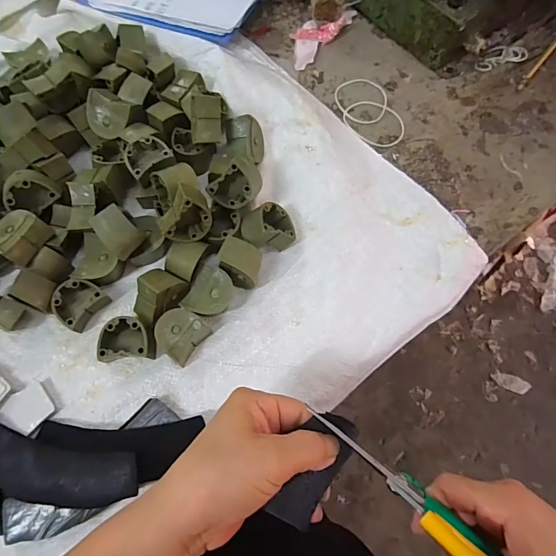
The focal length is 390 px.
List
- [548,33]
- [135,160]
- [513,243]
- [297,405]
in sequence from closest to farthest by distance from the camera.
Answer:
1. [297,405]
2. [135,160]
3. [548,33]
4. [513,243]

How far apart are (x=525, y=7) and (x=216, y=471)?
67.6 centimetres

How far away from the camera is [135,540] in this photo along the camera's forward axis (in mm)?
200

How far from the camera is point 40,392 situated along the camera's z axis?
0.343m

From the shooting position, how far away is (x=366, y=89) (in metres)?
0.494

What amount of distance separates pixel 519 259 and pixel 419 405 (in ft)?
1.774

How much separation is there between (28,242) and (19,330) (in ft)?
0.302

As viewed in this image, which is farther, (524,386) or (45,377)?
(524,386)

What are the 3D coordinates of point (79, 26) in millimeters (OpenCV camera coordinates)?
(-259, -328, 480)

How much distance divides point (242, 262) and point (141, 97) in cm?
22.6

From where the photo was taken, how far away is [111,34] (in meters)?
0.451

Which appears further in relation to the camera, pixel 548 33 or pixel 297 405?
pixel 548 33

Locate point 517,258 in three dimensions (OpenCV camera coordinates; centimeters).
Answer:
(71.1, -6.0, 119.0)

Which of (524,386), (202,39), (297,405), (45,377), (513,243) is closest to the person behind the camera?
(297,405)

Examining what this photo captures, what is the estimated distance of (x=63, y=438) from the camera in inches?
13.05

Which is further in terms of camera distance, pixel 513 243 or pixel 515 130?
pixel 513 243

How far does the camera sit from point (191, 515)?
20.8cm

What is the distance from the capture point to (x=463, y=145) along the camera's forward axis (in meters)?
0.473

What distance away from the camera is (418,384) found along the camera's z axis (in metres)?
1.057

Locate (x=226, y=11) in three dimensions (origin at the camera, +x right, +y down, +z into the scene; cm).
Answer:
(-6.6, -33.5, 47.2)

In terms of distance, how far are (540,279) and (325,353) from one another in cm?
107.5

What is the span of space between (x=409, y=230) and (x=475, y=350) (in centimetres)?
82.1

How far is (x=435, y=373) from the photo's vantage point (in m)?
1.071
